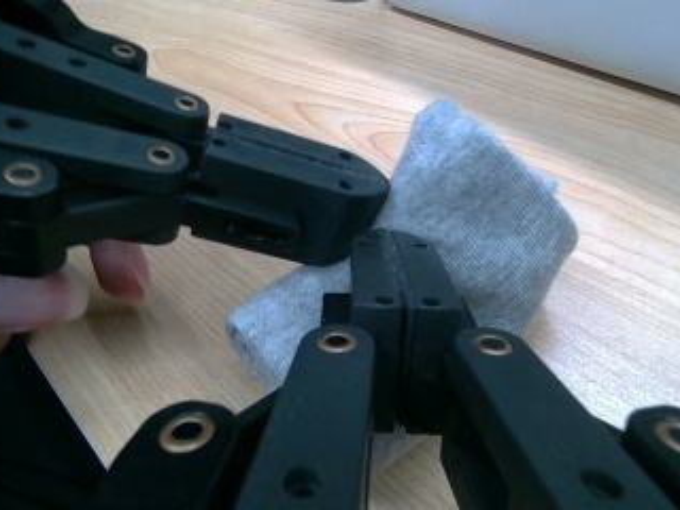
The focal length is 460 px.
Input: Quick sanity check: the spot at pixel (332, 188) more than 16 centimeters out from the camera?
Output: no
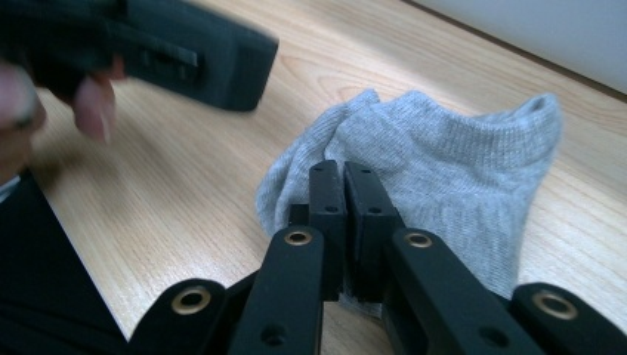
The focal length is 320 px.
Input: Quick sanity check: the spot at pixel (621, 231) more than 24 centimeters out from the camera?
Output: no
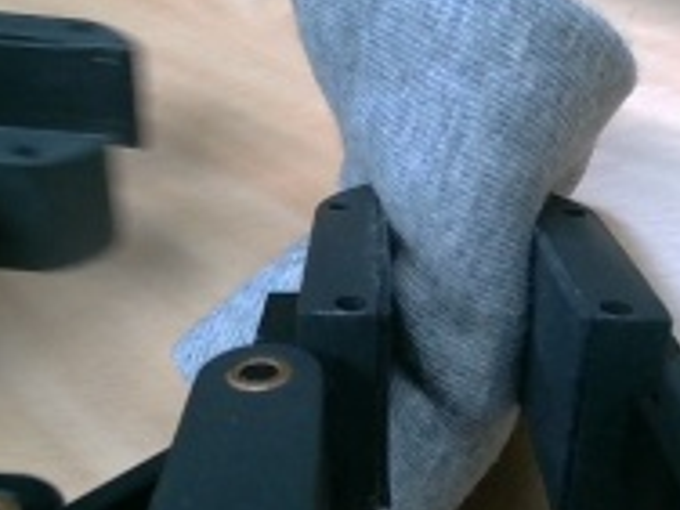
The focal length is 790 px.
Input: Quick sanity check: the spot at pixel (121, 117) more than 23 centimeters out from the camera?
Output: no
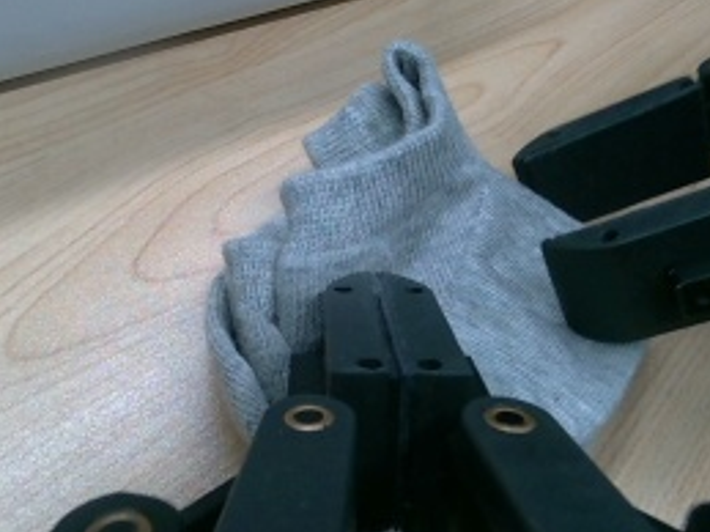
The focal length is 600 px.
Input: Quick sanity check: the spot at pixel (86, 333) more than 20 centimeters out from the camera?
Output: no
